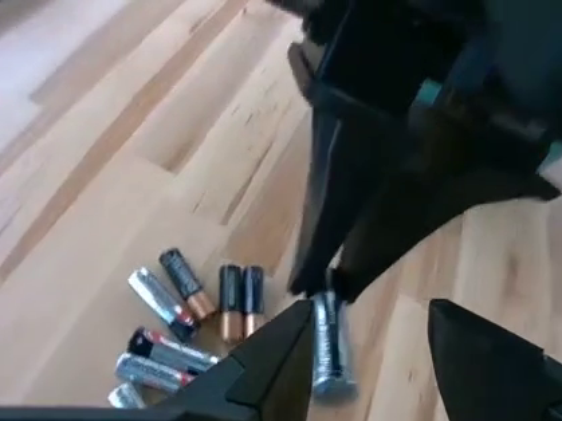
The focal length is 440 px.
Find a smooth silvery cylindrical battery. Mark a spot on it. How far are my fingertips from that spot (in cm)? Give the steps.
Where the fingertips would meet: at (378, 320), depth ≈ 11.0 cm
Smooth silvery cylindrical battery: at (333, 382), depth ≈ 11.8 cm
Forward = object depth - fingertip depth = 11.8 - 11.0 = 0.8 cm
Right of the fingertips ≈ -1.1 cm
Down from the fingertips ≈ 1.9 cm
Straight-line distance = √(forward² + right² + down²) = √(0.8² + (-1.1)² + 1.9²) = 2.3 cm
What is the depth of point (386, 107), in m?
0.103
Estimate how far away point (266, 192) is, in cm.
32.5
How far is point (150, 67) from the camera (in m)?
0.346
